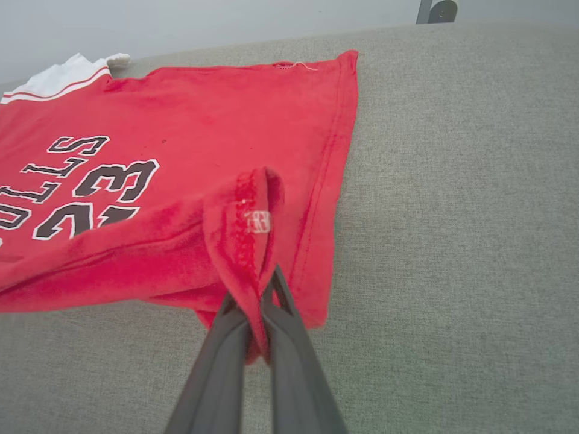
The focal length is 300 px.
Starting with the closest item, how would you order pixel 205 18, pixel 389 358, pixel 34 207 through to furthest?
1. pixel 389 358
2. pixel 34 207
3. pixel 205 18

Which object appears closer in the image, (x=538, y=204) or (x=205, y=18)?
(x=538, y=204)

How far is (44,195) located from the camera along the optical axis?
0.22 meters

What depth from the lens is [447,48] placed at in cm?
27.7

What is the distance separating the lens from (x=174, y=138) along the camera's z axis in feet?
0.80

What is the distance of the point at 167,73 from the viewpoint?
0.30 metres

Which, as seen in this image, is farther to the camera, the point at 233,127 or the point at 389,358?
the point at 233,127

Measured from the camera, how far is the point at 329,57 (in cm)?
29.0

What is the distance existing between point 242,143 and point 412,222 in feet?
0.44

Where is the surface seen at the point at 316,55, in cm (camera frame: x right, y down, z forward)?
(2.6, -15.8, 29.4)

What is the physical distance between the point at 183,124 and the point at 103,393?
0.21m

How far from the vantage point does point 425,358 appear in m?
0.17

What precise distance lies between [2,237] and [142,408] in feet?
0.54

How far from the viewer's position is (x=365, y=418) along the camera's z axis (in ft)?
0.53

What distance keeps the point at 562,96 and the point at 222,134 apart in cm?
26.3

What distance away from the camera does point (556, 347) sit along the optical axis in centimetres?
16.4

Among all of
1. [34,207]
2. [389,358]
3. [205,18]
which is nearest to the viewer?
[389,358]

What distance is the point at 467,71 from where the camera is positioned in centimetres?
26.0

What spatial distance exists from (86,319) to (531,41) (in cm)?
42.8

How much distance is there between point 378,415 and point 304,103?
0.22 meters

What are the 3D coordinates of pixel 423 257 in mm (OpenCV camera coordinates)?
(80, 25, 191)

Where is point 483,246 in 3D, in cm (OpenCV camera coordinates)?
(11.6, 1.8, 19.1)

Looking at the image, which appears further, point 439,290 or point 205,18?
point 205,18
